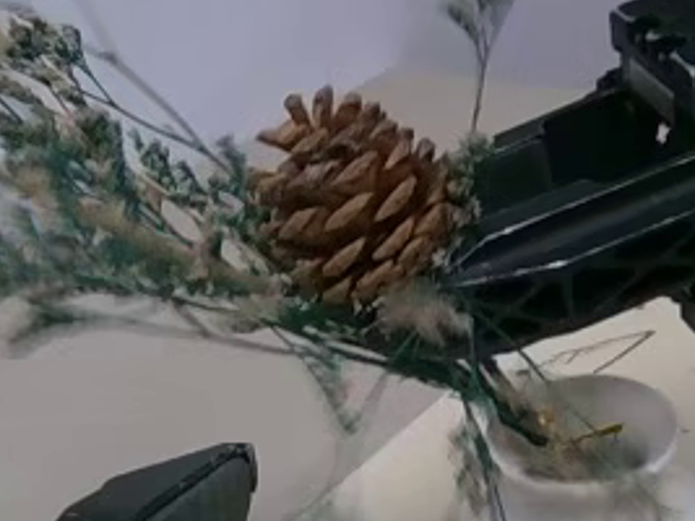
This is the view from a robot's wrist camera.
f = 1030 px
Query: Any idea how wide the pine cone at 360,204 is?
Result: ~1.5 in
